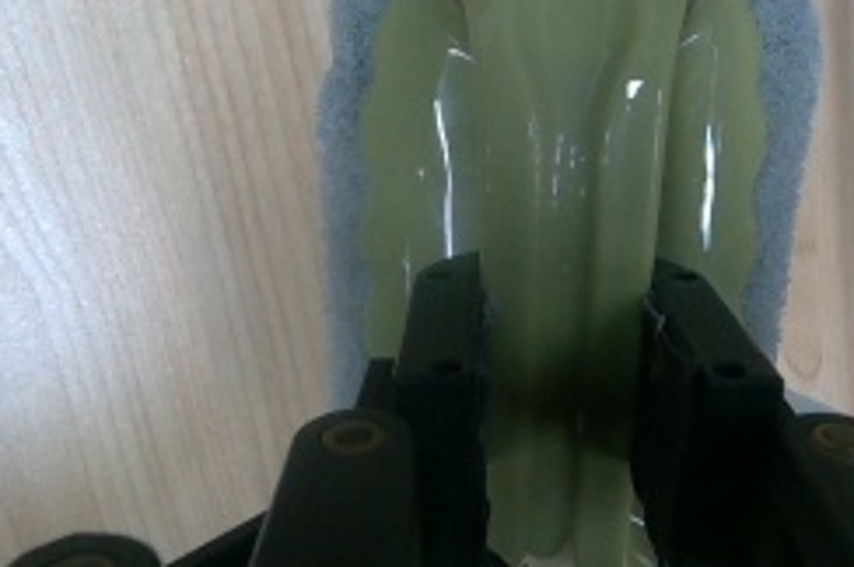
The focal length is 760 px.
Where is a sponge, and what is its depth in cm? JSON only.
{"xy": [575, 78], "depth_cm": 8.5}
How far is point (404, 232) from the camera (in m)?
0.099
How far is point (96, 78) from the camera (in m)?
0.172
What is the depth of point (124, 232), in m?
0.180
